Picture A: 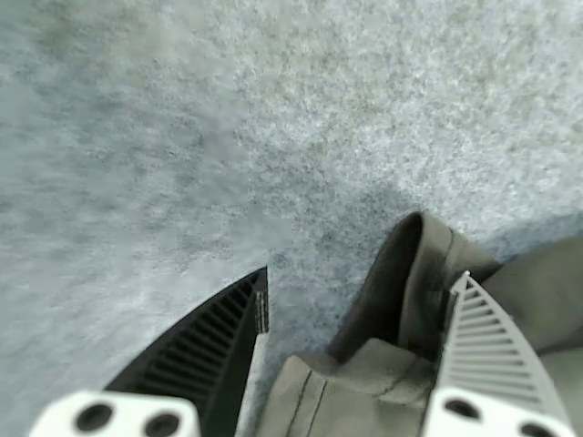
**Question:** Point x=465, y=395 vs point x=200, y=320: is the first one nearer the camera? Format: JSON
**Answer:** {"answer": true}

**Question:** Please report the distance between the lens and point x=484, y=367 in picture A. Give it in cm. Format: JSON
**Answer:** {"answer_cm": 8.7}

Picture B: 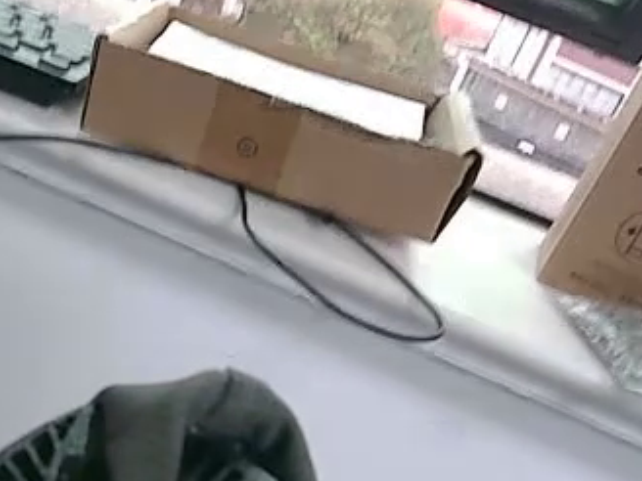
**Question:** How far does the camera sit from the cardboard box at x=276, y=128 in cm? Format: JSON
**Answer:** {"answer_cm": 59.4}

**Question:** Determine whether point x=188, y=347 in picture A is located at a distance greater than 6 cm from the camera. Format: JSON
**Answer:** {"answer": true}

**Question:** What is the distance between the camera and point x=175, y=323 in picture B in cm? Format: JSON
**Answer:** {"answer_cm": 53.7}

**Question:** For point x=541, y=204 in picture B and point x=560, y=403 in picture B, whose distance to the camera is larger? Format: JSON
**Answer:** {"answer": "point x=541, y=204 in picture B"}

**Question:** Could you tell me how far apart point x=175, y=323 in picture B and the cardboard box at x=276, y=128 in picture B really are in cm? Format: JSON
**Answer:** {"answer_cm": 15.0}

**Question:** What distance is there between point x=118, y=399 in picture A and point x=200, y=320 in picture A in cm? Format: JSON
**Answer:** {"answer_cm": 3.1}

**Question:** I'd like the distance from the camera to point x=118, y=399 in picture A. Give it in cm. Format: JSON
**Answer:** {"answer_cm": 7.3}

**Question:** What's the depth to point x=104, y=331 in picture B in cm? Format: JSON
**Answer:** {"answer_cm": 53.1}

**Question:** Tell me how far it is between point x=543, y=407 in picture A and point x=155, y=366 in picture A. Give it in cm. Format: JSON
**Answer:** {"answer_cm": 7.6}

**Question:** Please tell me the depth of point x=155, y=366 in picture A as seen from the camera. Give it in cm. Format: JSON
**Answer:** {"answer_cm": 8.8}

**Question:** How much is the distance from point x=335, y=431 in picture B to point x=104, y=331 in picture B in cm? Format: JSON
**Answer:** {"answer_cm": 15.3}

